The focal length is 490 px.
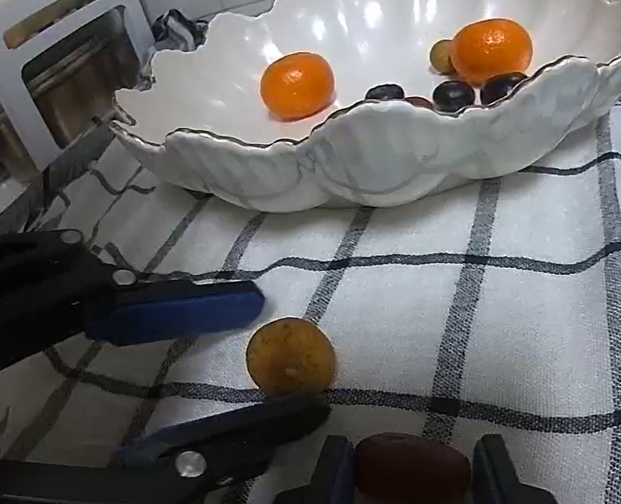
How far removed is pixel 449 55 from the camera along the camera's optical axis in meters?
0.266

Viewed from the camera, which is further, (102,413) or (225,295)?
(102,413)

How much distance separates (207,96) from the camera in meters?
0.301

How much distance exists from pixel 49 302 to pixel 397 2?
320 mm

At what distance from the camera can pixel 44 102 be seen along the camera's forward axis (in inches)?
14.59

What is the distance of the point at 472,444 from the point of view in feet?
0.394

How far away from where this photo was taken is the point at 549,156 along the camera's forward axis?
0.671ft

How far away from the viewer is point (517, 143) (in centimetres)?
15.7

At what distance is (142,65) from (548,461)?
1.596 ft

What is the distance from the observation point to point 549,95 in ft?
0.439

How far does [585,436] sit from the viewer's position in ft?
0.353

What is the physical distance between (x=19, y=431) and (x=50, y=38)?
32.2 centimetres

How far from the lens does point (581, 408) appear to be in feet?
0.374

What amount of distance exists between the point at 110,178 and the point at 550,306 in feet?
0.998

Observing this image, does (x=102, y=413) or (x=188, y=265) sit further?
(x=188, y=265)

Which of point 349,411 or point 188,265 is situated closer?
point 349,411

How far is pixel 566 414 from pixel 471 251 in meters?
0.076

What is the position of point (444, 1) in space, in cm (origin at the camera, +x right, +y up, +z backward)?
(8.9, 19.0, -32.0)

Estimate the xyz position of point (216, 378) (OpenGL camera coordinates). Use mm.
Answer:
(-35, -44, -168)

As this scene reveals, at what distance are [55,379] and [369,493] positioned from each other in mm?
157

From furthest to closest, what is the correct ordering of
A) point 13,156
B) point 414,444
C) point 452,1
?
point 13,156 > point 452,1 > point 414,444

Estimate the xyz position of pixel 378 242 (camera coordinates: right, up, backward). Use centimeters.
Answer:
(2.7, 0.4, -19.5)

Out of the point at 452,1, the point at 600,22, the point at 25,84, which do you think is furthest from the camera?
the point at 25,84
